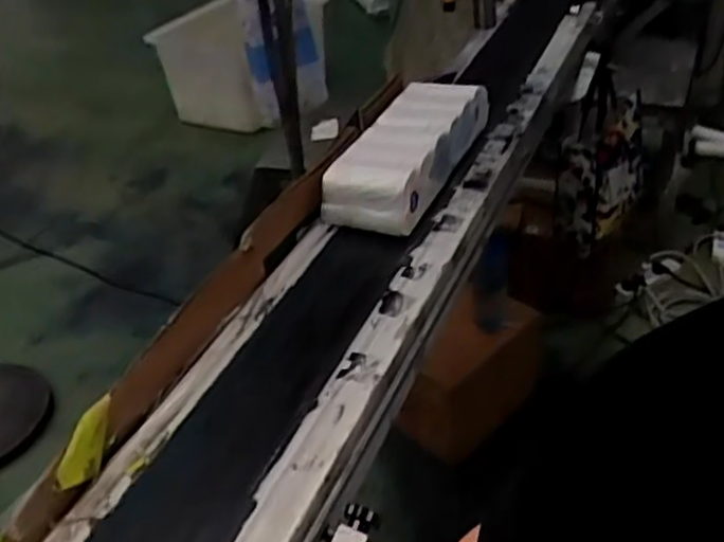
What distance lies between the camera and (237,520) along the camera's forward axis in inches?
31.20

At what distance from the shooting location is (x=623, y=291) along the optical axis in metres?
2.263

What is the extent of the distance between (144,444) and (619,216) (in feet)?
4.702

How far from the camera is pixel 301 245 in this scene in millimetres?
1168

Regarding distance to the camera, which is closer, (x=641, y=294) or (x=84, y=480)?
(x=84, y=480)

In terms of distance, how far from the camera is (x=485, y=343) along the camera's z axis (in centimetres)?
171.8

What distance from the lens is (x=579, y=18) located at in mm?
1973

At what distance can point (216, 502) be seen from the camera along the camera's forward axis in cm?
80.8

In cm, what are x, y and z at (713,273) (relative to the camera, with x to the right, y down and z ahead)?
(101.2, 0.8, 221.9)

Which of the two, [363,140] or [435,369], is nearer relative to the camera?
[363,140]

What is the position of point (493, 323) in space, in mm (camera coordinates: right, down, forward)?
(295, 117, 1730)

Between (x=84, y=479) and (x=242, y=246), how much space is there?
38.2cm

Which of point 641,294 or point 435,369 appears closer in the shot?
point 435,369

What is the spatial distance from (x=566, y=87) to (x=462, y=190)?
593 mm

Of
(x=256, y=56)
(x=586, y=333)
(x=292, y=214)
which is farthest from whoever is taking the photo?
(x=586, y=333)

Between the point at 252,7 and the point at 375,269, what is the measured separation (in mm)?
729

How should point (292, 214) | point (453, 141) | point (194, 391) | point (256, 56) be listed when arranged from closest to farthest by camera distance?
point (194, 391) → point (292, 214) → point (453, 141) → point (256, 56)

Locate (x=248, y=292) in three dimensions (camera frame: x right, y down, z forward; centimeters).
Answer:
(-15.4, 2.9, 104.2)

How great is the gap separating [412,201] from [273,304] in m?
0.273

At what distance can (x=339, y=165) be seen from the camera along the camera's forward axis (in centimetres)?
114.7

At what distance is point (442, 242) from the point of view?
1.149 metres

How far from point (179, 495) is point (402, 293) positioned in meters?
0.405

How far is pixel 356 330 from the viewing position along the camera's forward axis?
1016 mm
